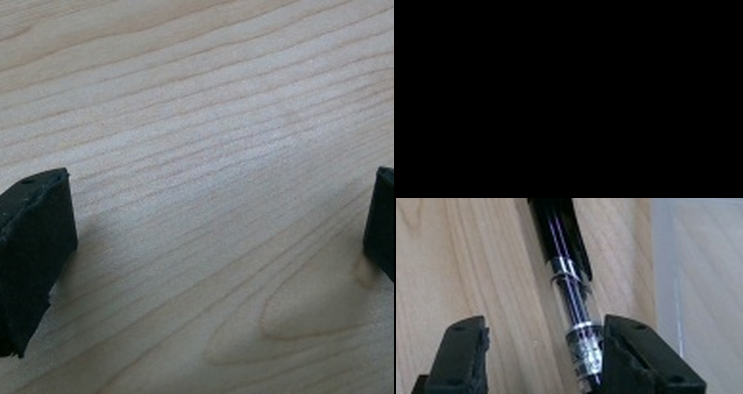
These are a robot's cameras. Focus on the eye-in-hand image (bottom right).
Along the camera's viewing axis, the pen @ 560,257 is 13.4 cm out.
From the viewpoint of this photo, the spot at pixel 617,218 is 15.4 cm away.
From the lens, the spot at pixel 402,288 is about 13.0 cm away.
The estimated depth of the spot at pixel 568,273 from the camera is 13.0 cm.
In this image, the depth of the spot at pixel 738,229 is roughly 15.8 cm.
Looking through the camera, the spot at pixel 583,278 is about 13.3 cm away.
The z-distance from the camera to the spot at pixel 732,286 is 14.6 cm.
